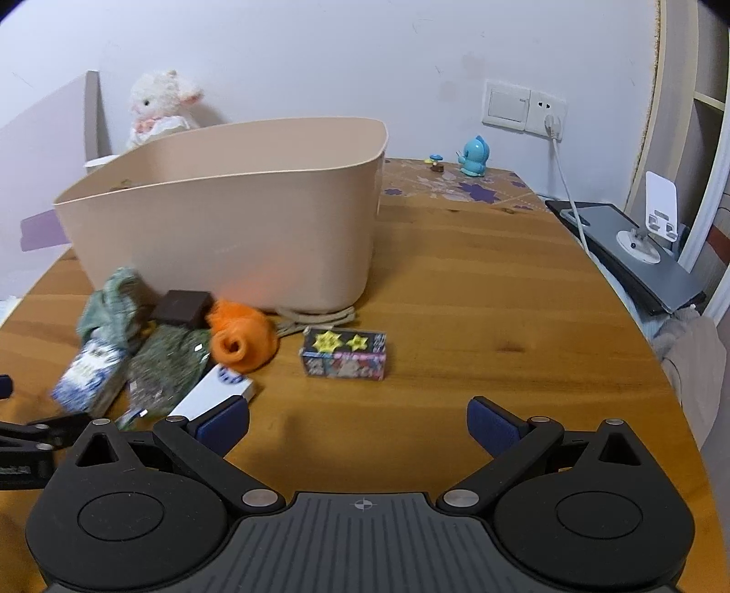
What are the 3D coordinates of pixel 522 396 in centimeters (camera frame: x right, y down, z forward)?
(10.5, 5.1, 20.7)

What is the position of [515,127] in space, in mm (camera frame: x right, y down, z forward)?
(282, -363, 523)

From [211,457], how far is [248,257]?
168mm

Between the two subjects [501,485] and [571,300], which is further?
[571,300]

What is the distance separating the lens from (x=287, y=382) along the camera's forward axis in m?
0.215

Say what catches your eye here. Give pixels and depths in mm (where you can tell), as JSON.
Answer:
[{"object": "beige plastic bin", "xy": [228, 228], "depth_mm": 197}, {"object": "white cable", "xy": [568, 192]}, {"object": "grey laptop", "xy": [608, 228], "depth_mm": 499}, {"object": "blue figurine", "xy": [475, 158], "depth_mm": 506}, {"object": "small colourful star-printed box", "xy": [345, 354], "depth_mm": 203}]

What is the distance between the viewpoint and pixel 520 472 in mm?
65

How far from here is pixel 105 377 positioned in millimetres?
184

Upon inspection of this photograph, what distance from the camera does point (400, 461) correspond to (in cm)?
17.5

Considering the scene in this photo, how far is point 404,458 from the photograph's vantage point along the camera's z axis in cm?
17.7

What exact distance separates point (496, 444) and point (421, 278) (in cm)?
20.9

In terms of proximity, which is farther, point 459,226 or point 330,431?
point 459,226

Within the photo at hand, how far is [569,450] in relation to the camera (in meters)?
0.078

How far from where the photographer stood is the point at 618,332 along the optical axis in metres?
0.253

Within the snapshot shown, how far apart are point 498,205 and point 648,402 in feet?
1.110

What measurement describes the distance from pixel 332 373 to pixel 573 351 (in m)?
0.189

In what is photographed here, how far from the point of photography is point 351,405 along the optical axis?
8.00 inches

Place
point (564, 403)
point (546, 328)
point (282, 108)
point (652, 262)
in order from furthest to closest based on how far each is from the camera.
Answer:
point (282, 108) → point (652, 262) → point (546, 328) → point (564, 403)
